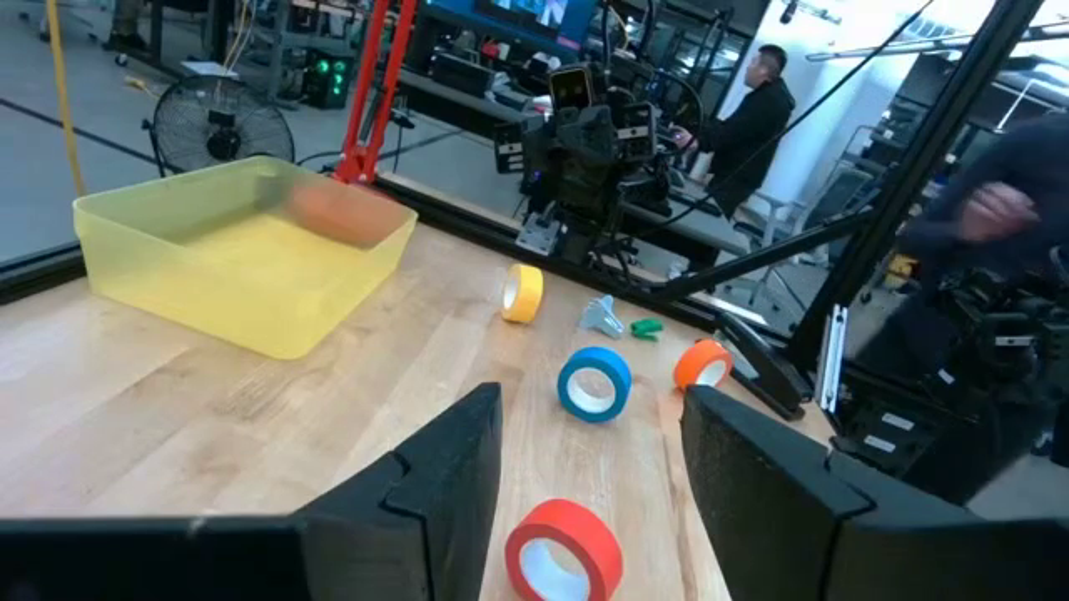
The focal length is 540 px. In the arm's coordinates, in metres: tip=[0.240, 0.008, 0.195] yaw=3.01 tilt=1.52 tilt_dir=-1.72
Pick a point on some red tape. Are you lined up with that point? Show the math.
Red tape: at (562, 548)
Where the gripper would land if lowered vertically: below the picture
Offset right in the picture ≈ 0.065 m
Offset up in the picture ≈ 0.137 m
Picture right, in the arm's axes = (cos(yaw), sin(yaw)) = (cos(3.01), sin(3.01)) = (-0.991, 0.131)
Picture up, in the arm's axes = (-sin(yaw), cos(yaw)) = (-0.131, -0.991)
Move = offset right · picture right + offset up · picture up = 0.065 · (-0.991, 0.131) + 0.137 · (-0.131, -0.991) = (-0.082, -0.127) m
Target = tip + move = (0.240, 0.008) + (-0.082, -0.127) = (0.158, -0.119) m
Length of the move = √((-0.082)² + (-0.127)²) = 0.151 m
Lined up (within 0.02 m)? 0.151 ≥ 0.02, so no
